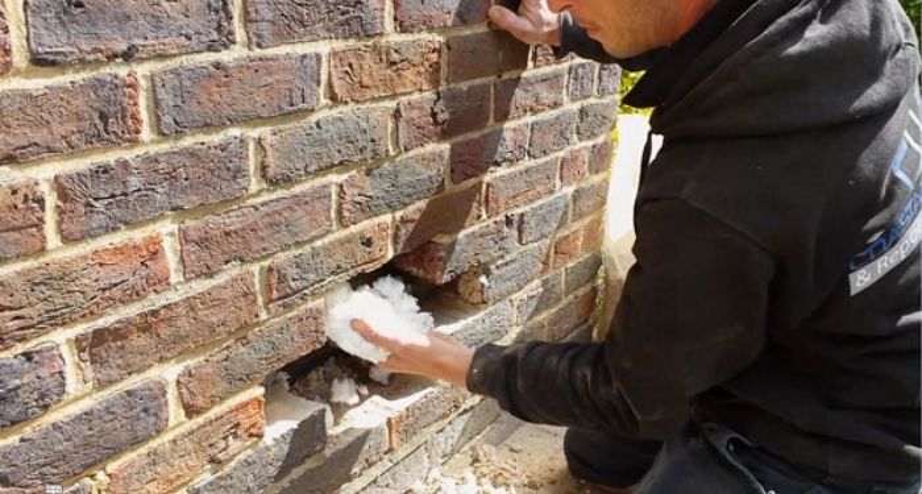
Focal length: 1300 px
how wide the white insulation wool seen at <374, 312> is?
~0.13 m.
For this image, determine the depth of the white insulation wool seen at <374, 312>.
~1.63 m.
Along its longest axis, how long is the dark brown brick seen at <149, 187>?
~0.20 m.
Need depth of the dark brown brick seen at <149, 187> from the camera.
~1.32 m.
